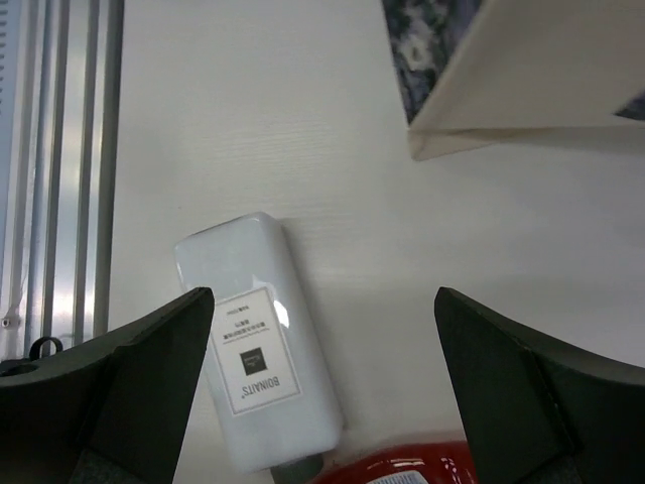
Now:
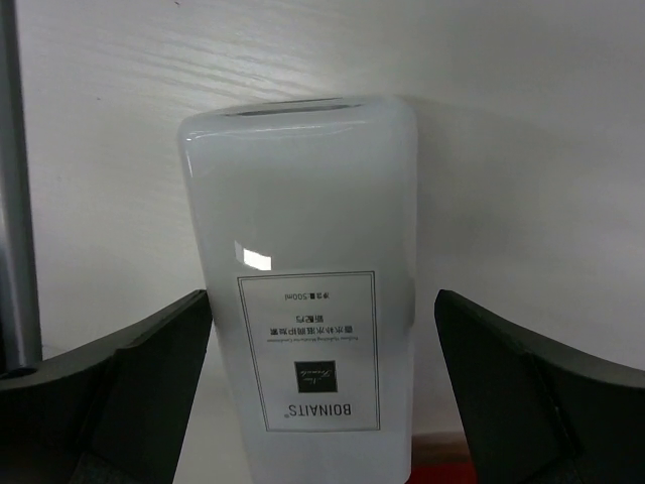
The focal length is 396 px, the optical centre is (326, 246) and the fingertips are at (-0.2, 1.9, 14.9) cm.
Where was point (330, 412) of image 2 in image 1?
[267, 386]
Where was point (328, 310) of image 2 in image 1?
[249, 315]
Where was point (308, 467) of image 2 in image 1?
[265, 439]
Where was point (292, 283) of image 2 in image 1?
[229, 305]
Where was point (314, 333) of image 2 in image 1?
[246, 331]
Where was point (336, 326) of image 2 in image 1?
[255, 324]
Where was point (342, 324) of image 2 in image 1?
[258, 322]
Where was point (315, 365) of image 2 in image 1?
[251, 353]
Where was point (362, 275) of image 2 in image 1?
[261, 290]
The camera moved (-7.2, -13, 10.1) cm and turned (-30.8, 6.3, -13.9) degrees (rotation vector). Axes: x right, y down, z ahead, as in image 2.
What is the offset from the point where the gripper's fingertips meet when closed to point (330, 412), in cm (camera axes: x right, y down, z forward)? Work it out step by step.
Match in image 1: (267, 386)
Lens distortion: small
Corrected for the turn = (267, 386) rotated by (30.8, -6.3, 13.9) degrees = (217, 145)
Disparity in y = 145 - 412 = -267 px
Pixels from centre = 145 - 246 = -101 px
Depth = (focal length · move down - pixels from centre · move ahead) / disparity = (396 · (-13) - (-101) · 10.1) / (-267) = (-5148 - (-1020.1)) / (-267) = -4127.9 / (-267) = 15.5 cm
Right of the camera = (x - centre x) · depth / focal length = (330 - 326) · 15.5 / 396 = 0.2 cm
Down from the camera = (y - centre y) · depth / focal length = (412 - 246) · 15.5 / 396 = 6.5 cm
Offset = (right, down, depth) - fingertips = (0.2, 6.5, 15.5) - (-0.2, 1.9, 14.9) = (0.4, 4.6, 0.6) cm
Would the fingertips close on that exact spot? no
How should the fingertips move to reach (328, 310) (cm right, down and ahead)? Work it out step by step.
Match in image 1: (249, 315)
Lens distortion: small
Corrected for the turn = (249, 315) rotated by (30.8, -6.3, 13.9) degrees = (207, 66)
Disparity in y = 66 - 310 = -244 px
Pixels from centre = 66 - 246 = -180 px
Depth = (focal length · move down - pixels from centre · move ahead) / disparity = (396 · (-13) - (-180) · 10.1) / (-244) = (-5148 - (-1818)) / (-244) = -3330 / (-244) = 13.6 cm
Right of the camera = (x - centre x) · depth / focal length = (328 - 326) · 13.6 / 396 = 0.1 cm
Down from the camera = (y - centre y) · depth / focal length = (310 - 246) · 13.6 / 396 = 2.2 cm
Offset = (right, down, depth) - fingertips = (0.1, 2.2, 13.6) - (-0.2, 1.9, 14.9) = (0.3, 0.3, -1.3) cm
Would the fingertips close on that exact spot? yes
